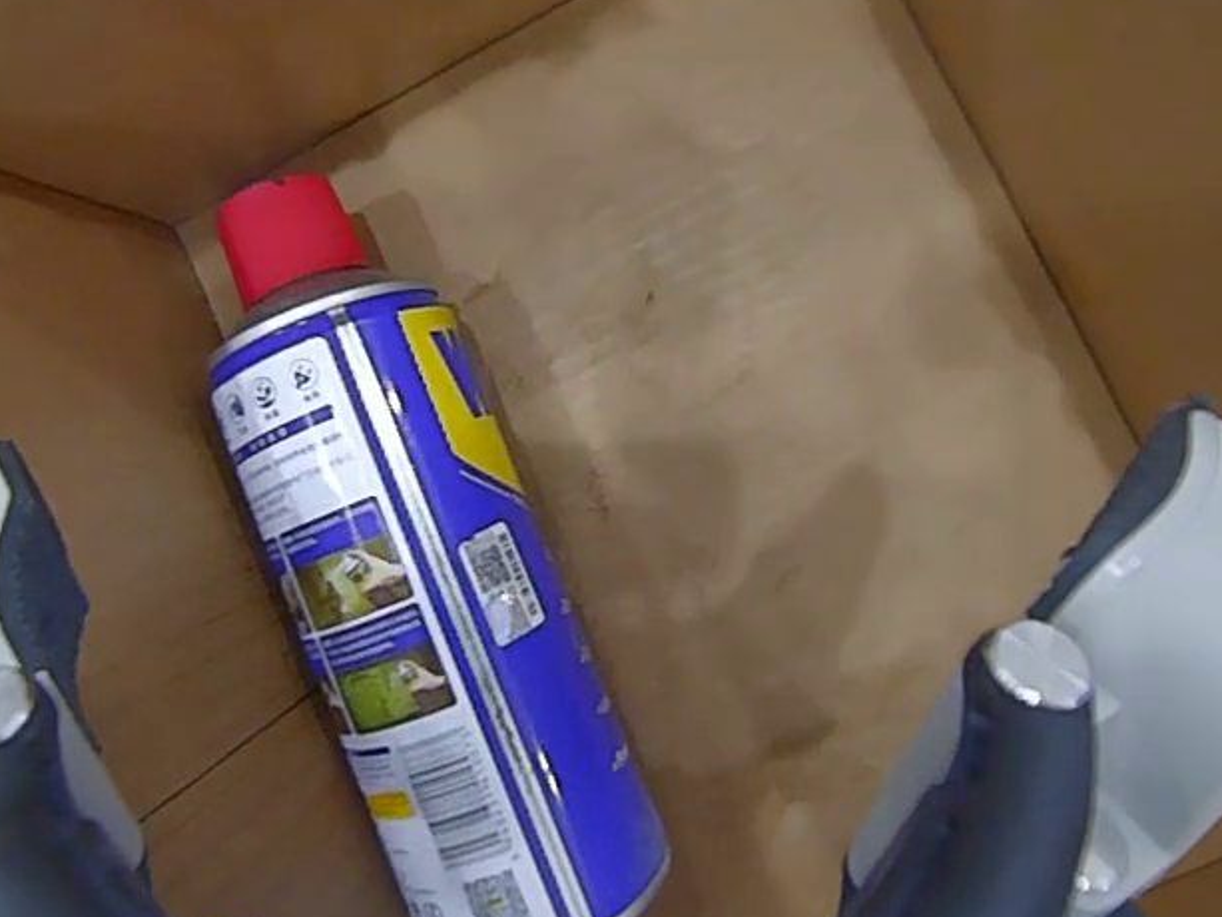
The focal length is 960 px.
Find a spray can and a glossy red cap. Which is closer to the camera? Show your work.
Spray can: pixel (435, 603), depth ≈ 21.1 cm
Glossy red cap: pixel (286, 240), depth ≈ 23.5 cm
Compare the depths: 21.1 < 23.5
Closer: spray can
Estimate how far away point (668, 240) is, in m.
0.27
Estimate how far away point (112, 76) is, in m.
0.20
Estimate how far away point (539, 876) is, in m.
0.20
